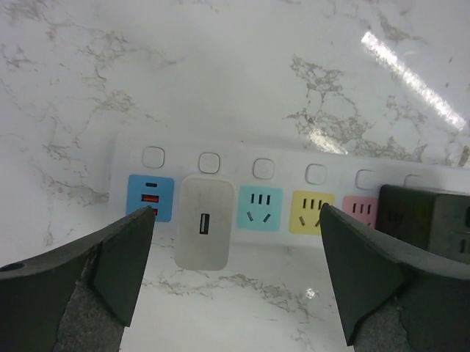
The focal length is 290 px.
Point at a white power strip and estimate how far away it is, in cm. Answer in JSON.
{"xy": [341, 176], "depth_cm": 22.9}
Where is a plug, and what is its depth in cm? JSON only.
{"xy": [206, 194], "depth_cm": 16.6}
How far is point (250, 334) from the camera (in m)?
0.259
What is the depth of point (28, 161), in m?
0.236
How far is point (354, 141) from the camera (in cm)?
25.9
